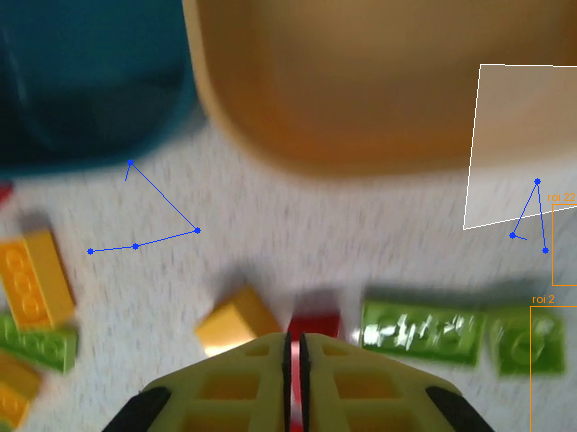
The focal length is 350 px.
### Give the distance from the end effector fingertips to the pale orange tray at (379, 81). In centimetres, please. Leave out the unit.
14.2

